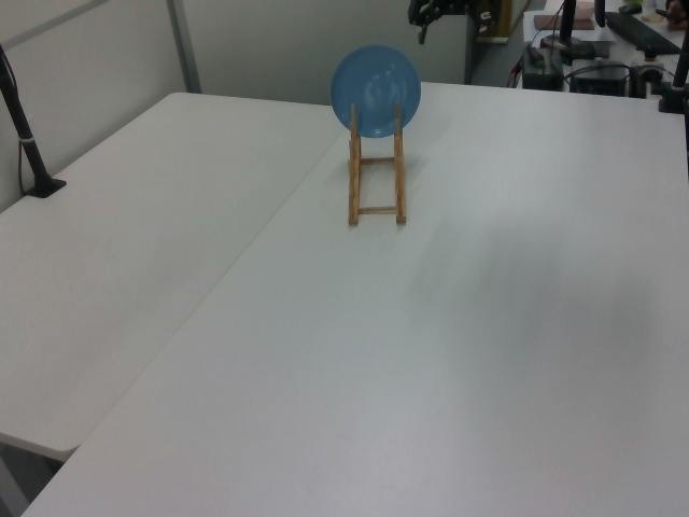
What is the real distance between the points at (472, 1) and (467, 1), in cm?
0.8
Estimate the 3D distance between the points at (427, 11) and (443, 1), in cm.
4.3
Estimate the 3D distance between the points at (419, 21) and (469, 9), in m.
0.09
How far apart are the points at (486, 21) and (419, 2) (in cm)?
13.0
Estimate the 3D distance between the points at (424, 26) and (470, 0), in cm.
8.6
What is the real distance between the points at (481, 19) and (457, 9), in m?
0.05
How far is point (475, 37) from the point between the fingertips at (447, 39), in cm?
4.9
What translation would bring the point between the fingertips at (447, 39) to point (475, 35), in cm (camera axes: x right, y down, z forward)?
4.6, -0.2, -1.7
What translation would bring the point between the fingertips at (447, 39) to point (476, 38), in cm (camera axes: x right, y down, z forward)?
4.9, 0.2, -1.3
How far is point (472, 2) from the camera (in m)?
1.08
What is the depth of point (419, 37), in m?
1.15
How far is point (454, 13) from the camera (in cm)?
110.0
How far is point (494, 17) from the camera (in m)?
1.11
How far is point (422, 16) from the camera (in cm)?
111.6
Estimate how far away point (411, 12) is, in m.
1.11
